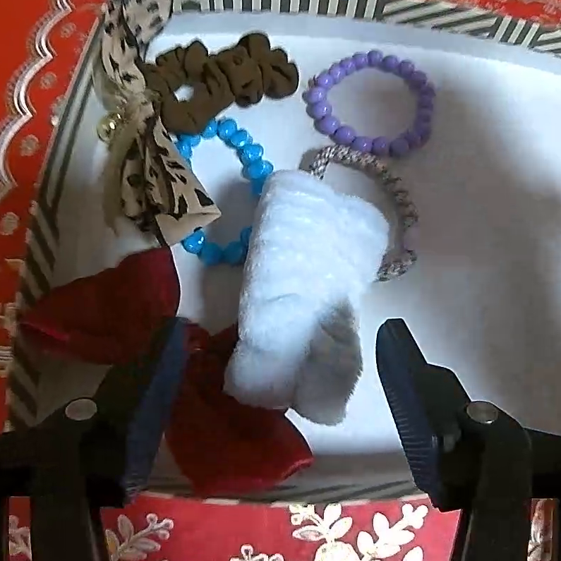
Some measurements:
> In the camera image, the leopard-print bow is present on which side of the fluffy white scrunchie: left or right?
Left
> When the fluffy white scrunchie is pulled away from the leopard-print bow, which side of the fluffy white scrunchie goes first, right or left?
Right
